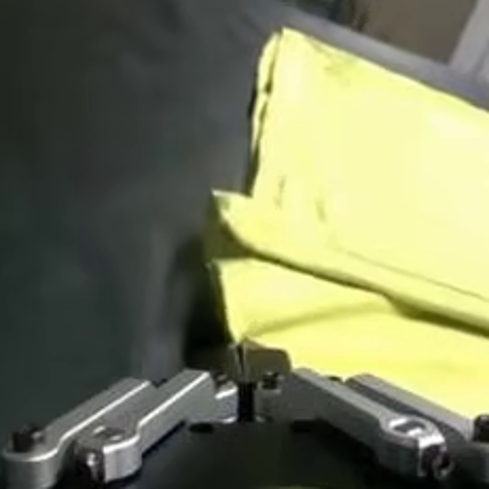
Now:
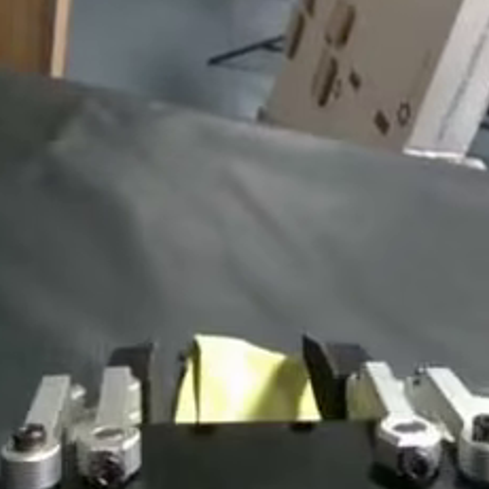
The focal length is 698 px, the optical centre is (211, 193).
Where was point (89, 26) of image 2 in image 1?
hidden
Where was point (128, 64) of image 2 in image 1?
hidden
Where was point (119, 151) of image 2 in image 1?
out of view
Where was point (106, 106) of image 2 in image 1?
out of view
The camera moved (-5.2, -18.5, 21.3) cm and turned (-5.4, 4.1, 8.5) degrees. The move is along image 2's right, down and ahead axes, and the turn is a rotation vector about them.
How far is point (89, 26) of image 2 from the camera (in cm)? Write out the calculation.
Same point in image 1: hidden, so can't triangulate
Depth by eye: about 233.2 cm
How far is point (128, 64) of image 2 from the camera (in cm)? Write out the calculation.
Same point in image 1: hidden, so can't triangulate
Depth by eye: about 216.6 cm
